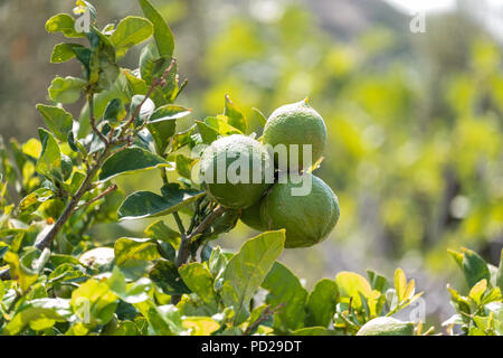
<question>350 millimetres: is the green leaf at <250, 271> farther than that from the camera?</question>
<answer>yes</answer>
<question>how far apart the green leaf at <250, 271> and the cluster of green fruit at <276, 192>
A rough figure will do. Use a full sentence.</question>
<answer>From the green leaf at <250, 271> to the cluster of green fruit at <276, 192> it is 81 millimetres.</answer>
<question>Estimate how far from the lens the thin twig at <189, 238> is. A rough figure will do. Use a full sentence.</question>
<answer>The distance between the lens and the thin twig at <189, 238> is 797 millimetres.</answer>
<question>Report the depth value at the cluster of green fruit at <276, 192>. A rough figure will do. Use a full sentence.</question>
<answer>In this image, the depth of the cluster of green fruit at <276, 192> is roughly 771 millimetres.</answer>
